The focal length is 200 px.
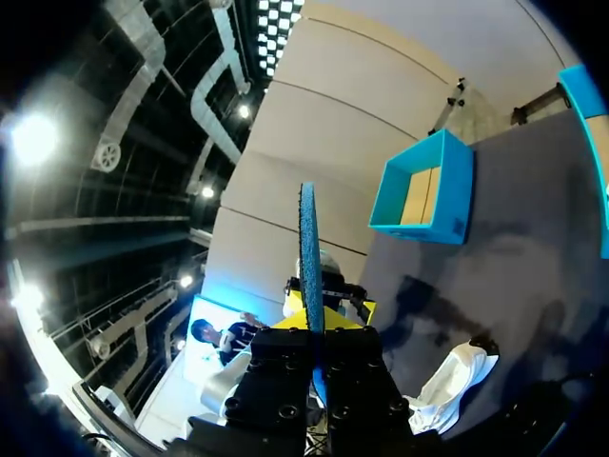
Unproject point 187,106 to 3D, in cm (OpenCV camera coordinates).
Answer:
(-280.2, -275.6, 297.5)

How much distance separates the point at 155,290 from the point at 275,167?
4786 mm

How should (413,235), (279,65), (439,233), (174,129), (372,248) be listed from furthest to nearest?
(174,129) → (279,65) → (372,248) → (413,235) → (439,233)

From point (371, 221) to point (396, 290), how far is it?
0.944 feet

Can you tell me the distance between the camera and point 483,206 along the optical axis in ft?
1.285

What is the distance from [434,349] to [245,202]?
1.883 m

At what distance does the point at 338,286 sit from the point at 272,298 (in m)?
1.906

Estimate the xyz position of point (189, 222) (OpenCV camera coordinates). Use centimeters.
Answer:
(-374.0, -34.3, 498.7)

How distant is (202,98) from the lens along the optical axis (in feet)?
10.409

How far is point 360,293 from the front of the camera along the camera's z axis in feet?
1.063

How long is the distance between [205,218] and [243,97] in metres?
3.737

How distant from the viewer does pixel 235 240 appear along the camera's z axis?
74.58 inches

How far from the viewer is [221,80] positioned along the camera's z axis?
336.0cm

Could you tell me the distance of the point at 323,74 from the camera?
4.963 ft

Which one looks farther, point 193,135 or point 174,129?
point 193,135

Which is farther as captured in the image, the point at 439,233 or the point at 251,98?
the point at 251,98

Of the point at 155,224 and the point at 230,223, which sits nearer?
the point at 230,223

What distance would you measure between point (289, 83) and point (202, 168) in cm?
403.8

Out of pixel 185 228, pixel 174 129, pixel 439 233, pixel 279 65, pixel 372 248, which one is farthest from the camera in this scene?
pixel 185 228

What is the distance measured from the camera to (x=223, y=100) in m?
3.934

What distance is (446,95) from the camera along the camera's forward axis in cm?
147.1

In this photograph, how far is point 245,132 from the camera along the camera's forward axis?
4925 millimetres

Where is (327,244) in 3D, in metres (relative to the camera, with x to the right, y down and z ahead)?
(0.099, 0.102, 2.012)
